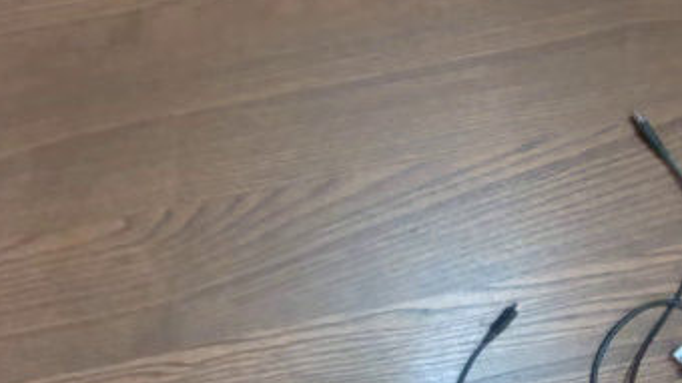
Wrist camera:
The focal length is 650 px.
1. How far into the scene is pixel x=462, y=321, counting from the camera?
About 53 cm
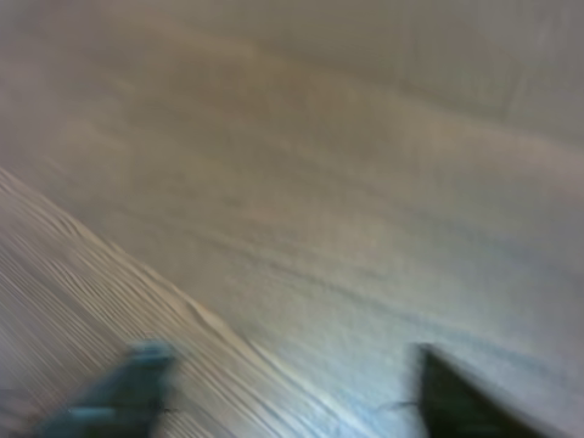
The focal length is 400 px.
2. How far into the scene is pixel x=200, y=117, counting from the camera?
About 55 cm
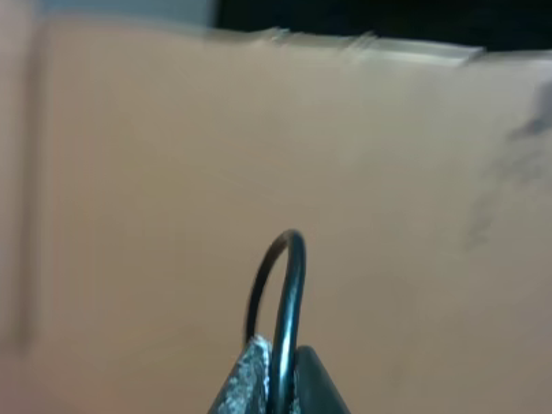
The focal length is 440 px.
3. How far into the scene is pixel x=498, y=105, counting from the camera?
About 53 cm
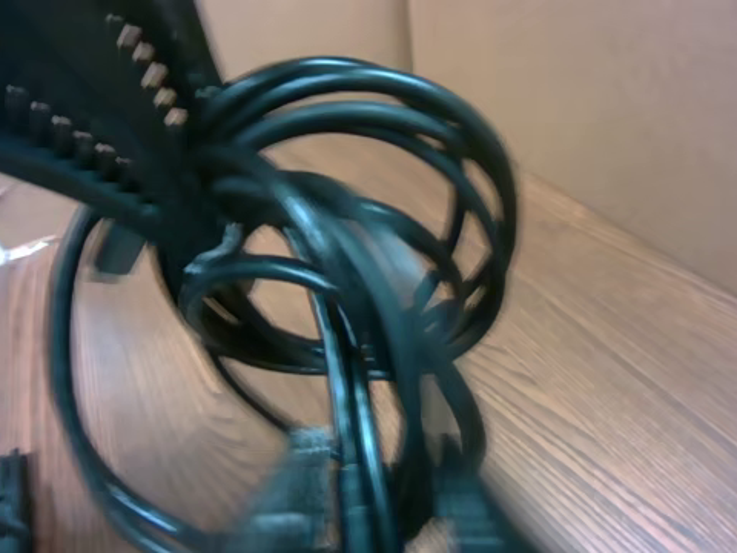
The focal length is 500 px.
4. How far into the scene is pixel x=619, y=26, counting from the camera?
About 53 cm
